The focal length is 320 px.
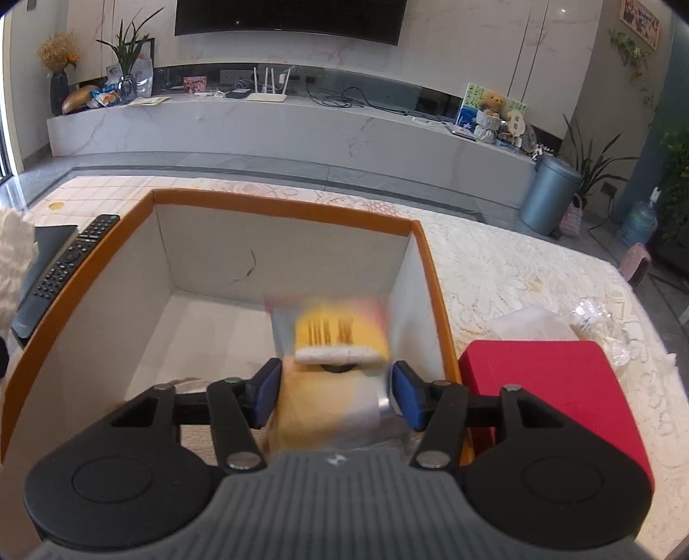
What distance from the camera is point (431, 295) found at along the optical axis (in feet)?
0.565

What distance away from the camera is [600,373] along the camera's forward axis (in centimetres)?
13.5

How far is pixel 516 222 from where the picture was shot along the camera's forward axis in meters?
1.482

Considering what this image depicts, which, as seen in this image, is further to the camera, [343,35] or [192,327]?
[343,35]

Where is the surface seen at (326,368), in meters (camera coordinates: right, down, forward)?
(-0.005, 0.029, 0.117)

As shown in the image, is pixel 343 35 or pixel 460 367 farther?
pixel 343 35

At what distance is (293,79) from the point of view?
1.413 m

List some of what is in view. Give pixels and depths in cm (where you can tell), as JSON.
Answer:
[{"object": "remote", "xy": [65, 267], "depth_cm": 25.9}, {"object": "red box", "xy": [551, 388], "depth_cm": 12.5}, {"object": "lace cloth", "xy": [517, 267]}, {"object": "snack packet", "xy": [332, 345]}, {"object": "crinkled clear plastic bag", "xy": [603, 323]}]

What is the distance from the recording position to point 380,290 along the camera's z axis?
25.6 cm

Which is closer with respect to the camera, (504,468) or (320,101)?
(504,468)

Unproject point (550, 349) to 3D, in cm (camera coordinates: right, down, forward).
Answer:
(11.2, 3.2, 14.4)

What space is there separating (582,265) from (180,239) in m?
0.618

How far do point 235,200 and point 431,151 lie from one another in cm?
147.4

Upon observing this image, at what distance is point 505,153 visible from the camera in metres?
1.395

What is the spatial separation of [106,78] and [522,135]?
2540 millimetres

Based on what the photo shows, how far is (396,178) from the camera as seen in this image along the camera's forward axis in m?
1.550

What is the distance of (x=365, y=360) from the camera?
11.6 centimetres

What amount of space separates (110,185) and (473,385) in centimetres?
56.3
